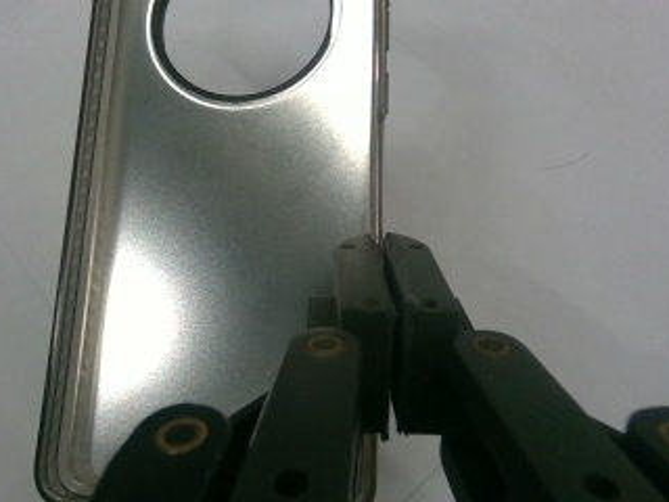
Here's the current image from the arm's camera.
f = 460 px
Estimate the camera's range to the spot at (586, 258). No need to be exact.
16 cm

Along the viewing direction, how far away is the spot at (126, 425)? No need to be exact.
9 cm

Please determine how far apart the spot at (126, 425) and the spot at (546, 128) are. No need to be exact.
17 cm

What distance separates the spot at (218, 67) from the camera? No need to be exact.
20 cm

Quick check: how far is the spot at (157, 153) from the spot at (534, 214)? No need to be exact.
13 cm

